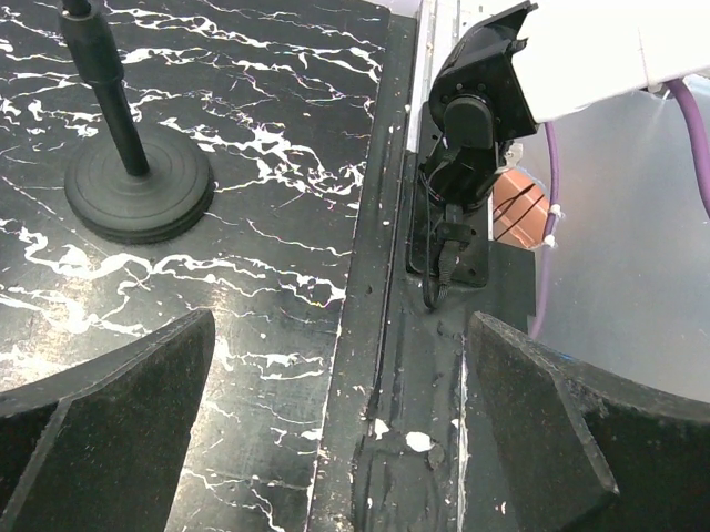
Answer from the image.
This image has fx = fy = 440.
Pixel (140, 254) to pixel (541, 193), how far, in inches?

14.5 inches

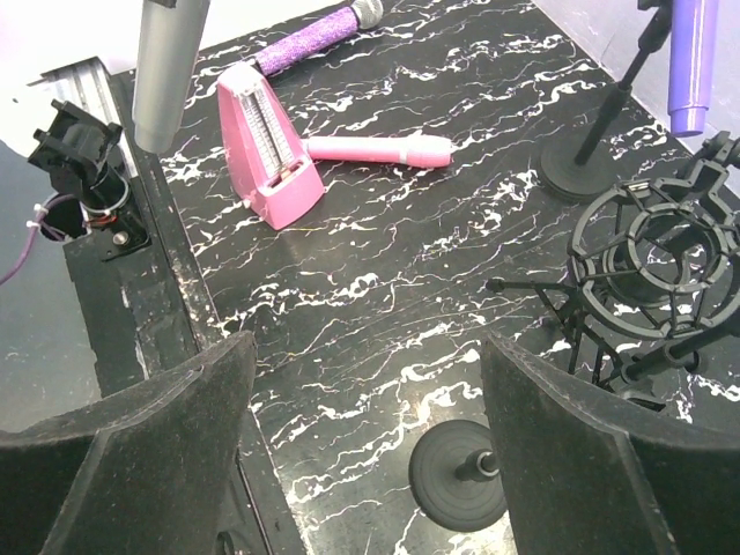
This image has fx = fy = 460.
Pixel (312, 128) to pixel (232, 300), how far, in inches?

11.7 inches

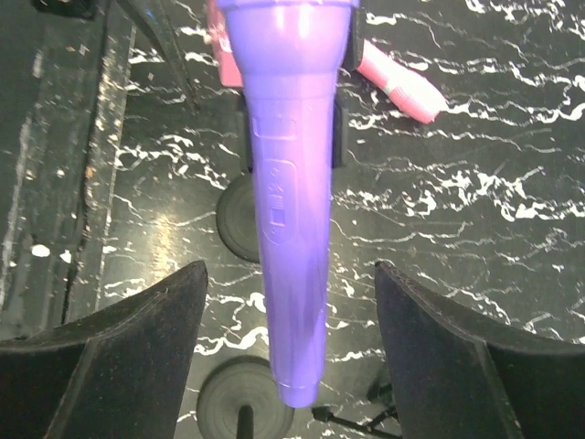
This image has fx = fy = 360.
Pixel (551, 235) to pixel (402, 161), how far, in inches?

8.9 inches

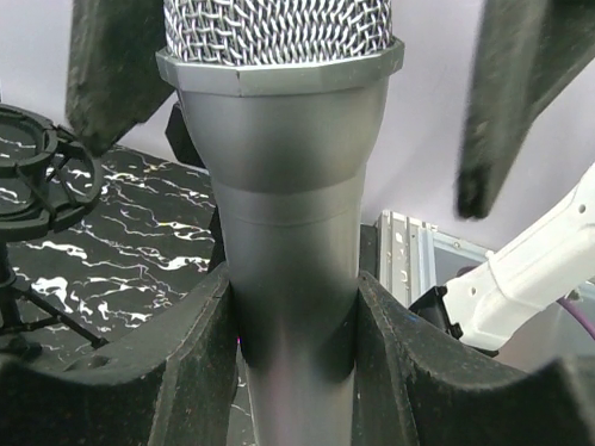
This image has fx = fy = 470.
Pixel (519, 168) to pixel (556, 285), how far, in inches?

13.3 inches

